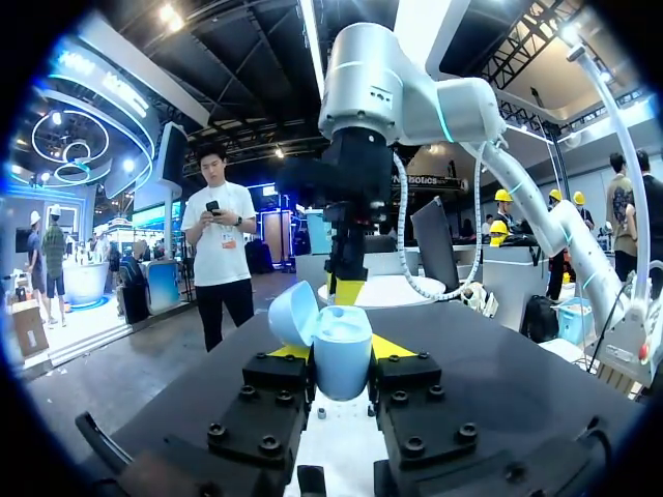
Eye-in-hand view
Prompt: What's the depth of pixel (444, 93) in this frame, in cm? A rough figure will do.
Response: 18 centimeters

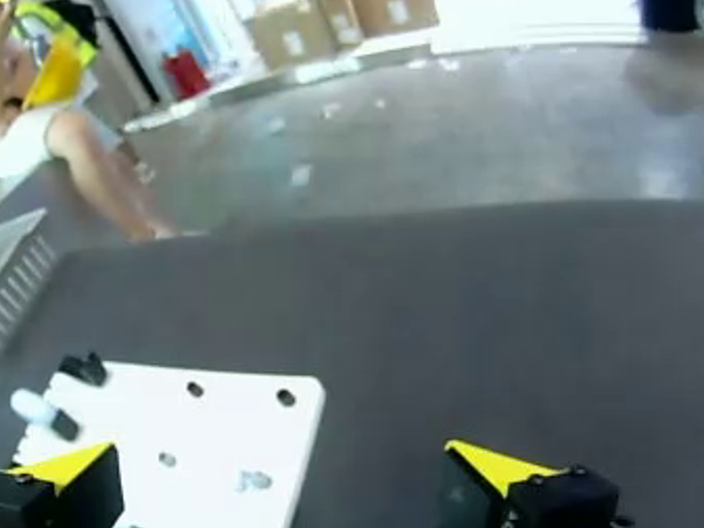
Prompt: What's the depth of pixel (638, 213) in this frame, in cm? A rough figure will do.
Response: 31 centimeters

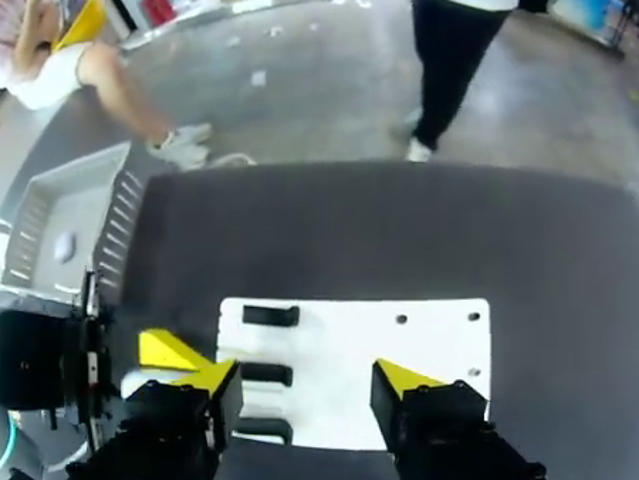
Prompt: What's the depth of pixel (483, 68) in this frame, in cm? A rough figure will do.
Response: 137 centimeters

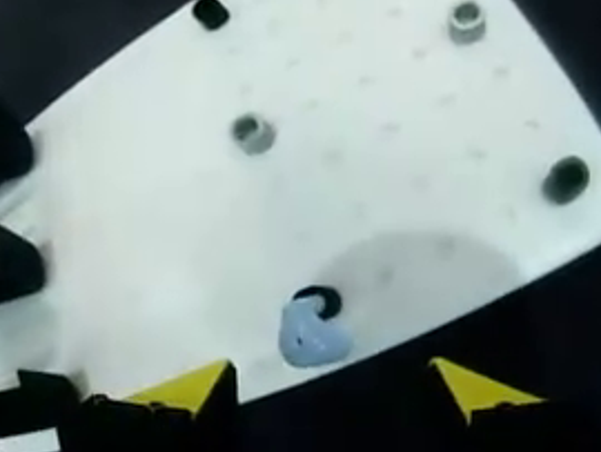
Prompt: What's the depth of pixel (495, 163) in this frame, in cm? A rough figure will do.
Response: 13 centimeters

